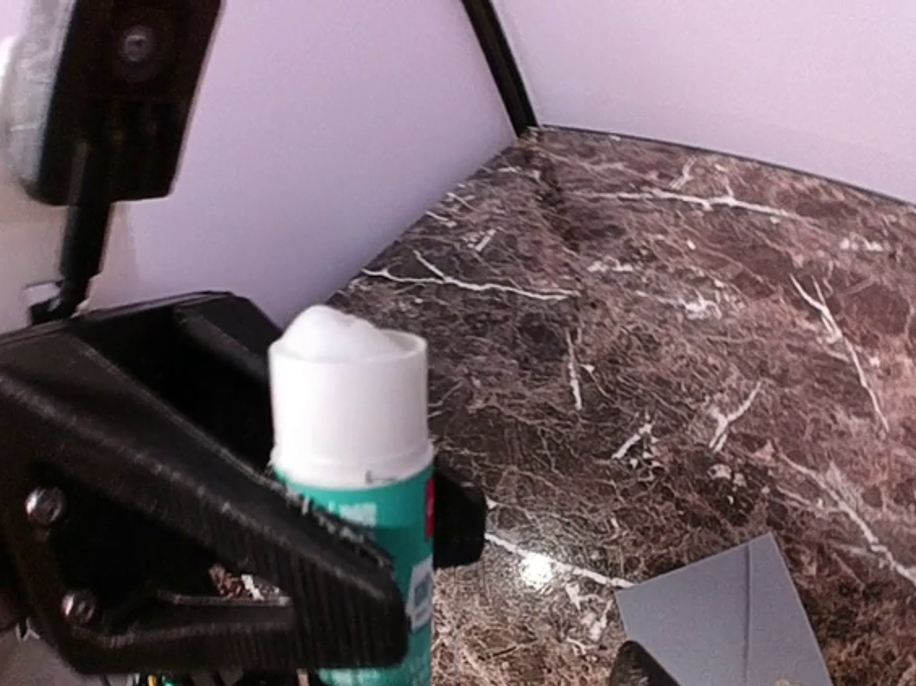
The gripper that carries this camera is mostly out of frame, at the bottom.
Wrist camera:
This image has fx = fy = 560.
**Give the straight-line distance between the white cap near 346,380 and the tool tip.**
6.1 cm

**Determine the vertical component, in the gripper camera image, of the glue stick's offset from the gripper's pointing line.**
up 5.0 cm

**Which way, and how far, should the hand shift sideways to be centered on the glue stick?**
left 1.3 cm

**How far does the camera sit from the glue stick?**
6.9 cm

